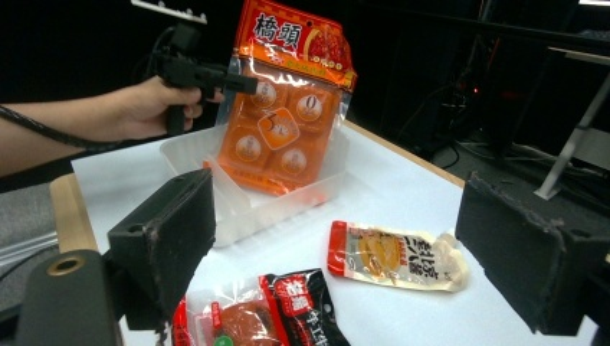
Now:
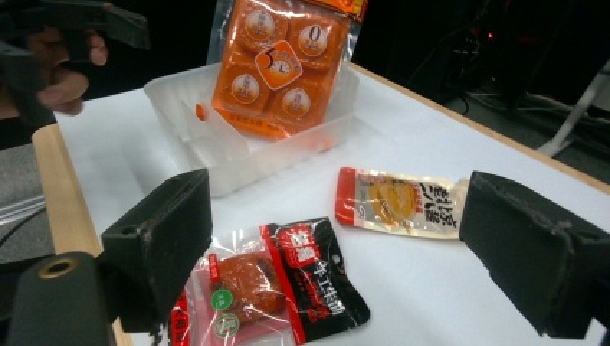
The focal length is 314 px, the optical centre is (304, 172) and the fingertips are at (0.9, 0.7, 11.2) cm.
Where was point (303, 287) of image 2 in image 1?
[297, 335]
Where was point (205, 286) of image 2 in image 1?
[207, 333]
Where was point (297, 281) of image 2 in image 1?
[291, 329]
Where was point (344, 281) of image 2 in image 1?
[334, 330]
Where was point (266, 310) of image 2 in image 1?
out of view
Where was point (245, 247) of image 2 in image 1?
[244, 296]
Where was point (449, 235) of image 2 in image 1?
[432, 287]
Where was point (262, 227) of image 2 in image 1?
[261, 277]
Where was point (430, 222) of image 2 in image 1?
[414, 274]
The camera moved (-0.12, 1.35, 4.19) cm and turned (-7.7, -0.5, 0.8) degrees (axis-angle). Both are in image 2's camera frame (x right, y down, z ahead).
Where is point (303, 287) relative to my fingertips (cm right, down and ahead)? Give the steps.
Same point in image 1: (297, 335)
Lens distortion: small
Without the rotation = (297, 335) rotated by (7.7, 0.5, -0.8) degrees = (302, 285)
Disparity in y = 285 − 287 = -2 px, too small to triangulate
Depth by eye ≈ 26.2 cm
Right of the camera = (x − centre x) × depth ÷ focal length = (303 − 304) × 26.2 ÷ 314 = -0.1 cm
Down from the camera = (y − centre y) × depth ÷ focal length = (287 − 172) × 26.2 ÷ 314 = 9.6 cm
From the fingertips = (right, down, depth) − fingertips = (-0.1, 9.6, 26.2) − (0.9, 0.7, 11.2) = (-1.0, 8.9, 15.0) cm
Between the fingers? no
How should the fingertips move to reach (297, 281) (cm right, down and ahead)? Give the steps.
Same point in image 1: (291, 329)
Lens distortion: small
Without the rotation = (291, 329) rotated by (7.7, 0.5, -0.8) degrees = (296, 279)
Disparity in y = 279 − 281 = -2 px, too small to triangulate
Depth by eye ≈ 26.5 cm
Right of the camera = (x − centre x) × depth ÷ focal length = (297 − 304) × 26.5 ÷ 314 = -0.6 cm
Down from the camera = (y − centre y) × depth ÷ focal length = (281 − 172) × 26.5 ÷ 314 = 9.2 cm
From the fingertips = (right, down, depth) − fingertips = (-0.6, 9.2, 26.5) − (0.9, 0.7, 11.2) = (-1.5, 8.5, 15.3) cm
Between the fingers? no
